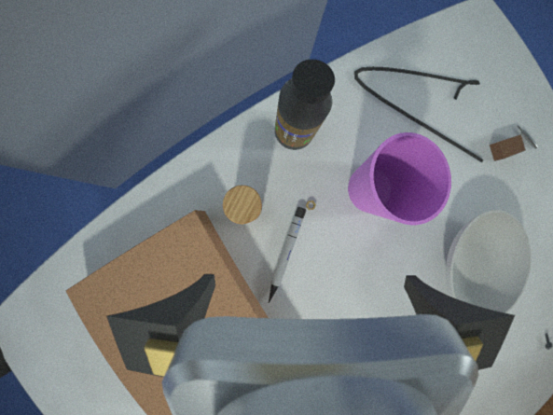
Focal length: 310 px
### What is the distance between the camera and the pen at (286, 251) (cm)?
Maybe 32.5 cm.

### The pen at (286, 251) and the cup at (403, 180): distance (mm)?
approx 145 mm

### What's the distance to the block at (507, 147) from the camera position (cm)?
Depth: 33.0 cm.

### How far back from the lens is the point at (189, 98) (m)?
Close to 0.967 m.

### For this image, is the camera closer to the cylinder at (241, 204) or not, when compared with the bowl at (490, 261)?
Yep.

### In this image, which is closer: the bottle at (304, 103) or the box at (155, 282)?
That's the bottle.

